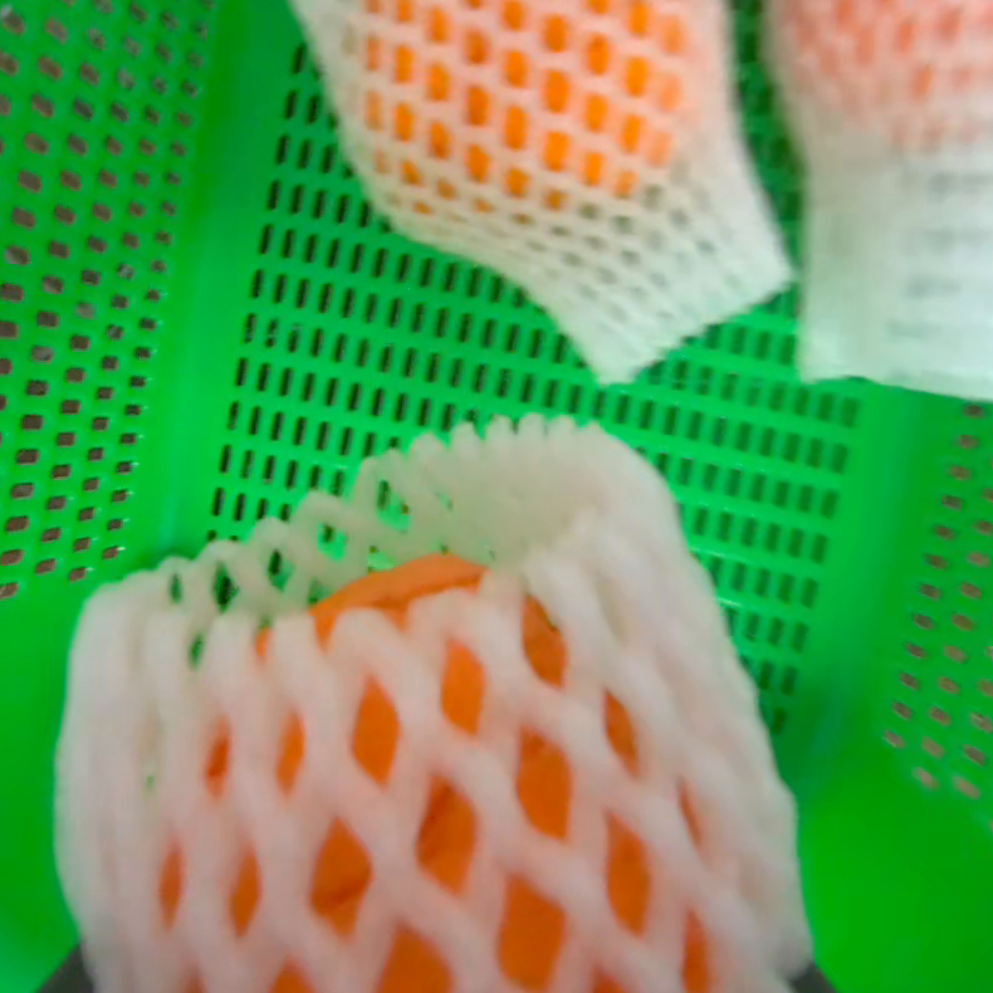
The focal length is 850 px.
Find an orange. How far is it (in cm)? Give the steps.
Position in the image: (527, 18)
Endpoints: (363, 60), (690, 60)
Apparent size = 690 - 363 = 327 px
Physical size: about 6.5 cm
Distance = focal length * physical size / apparent size = 850 * 6.5 / 327 = 16.9 cm
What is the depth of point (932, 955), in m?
0.17
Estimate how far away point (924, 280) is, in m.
0.17
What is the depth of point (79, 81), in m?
0.18
